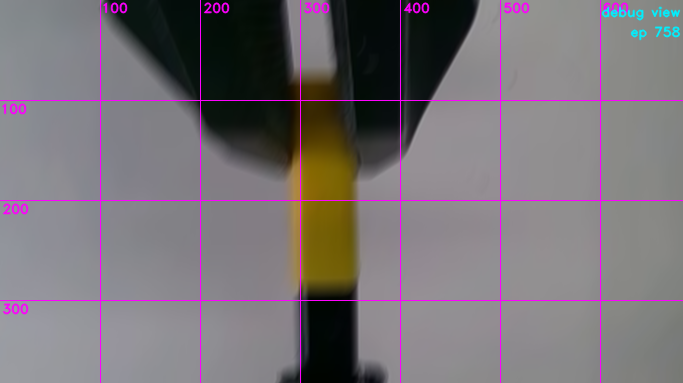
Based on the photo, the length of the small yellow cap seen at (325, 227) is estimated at 3.1 centimetres.
